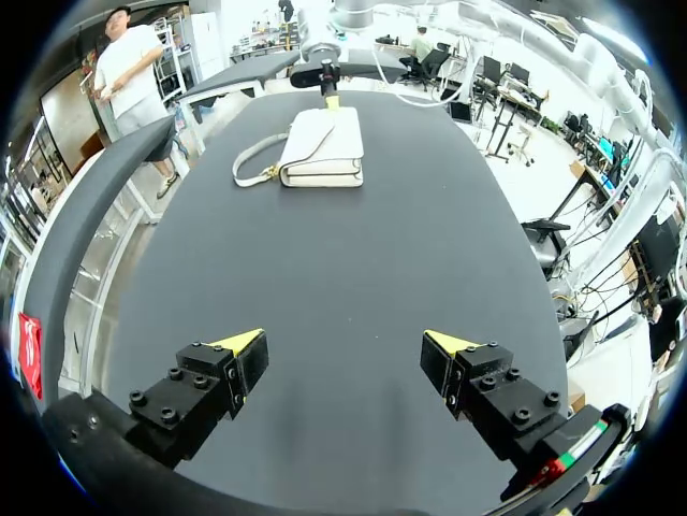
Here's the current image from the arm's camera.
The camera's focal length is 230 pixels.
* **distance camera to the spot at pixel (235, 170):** 41 cm
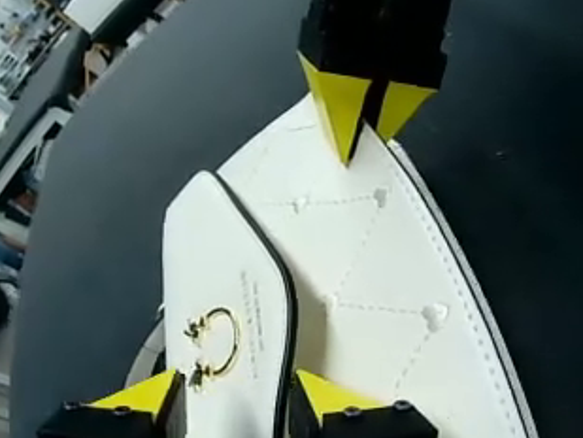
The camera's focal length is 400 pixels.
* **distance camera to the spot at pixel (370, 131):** 15 cm
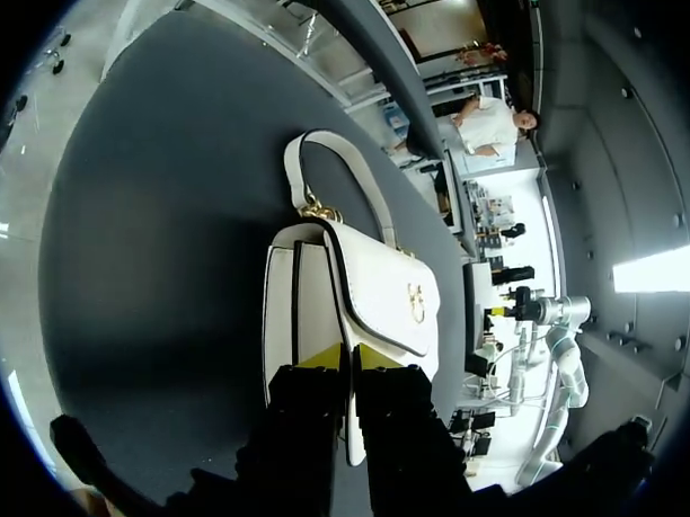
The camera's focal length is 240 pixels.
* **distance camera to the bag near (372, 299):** 13 cm
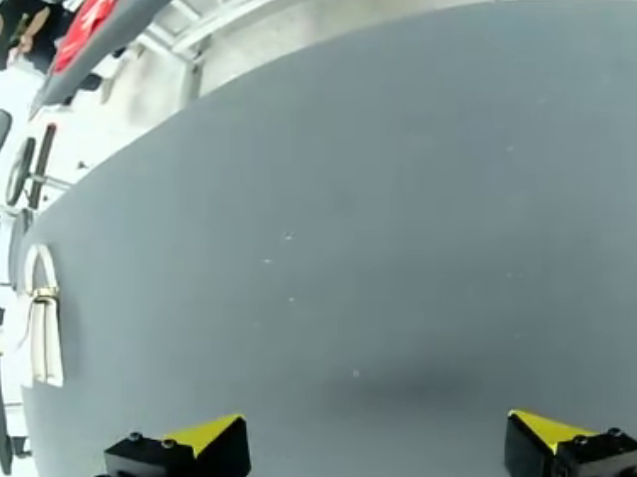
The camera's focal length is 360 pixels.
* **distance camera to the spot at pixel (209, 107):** 35 cm
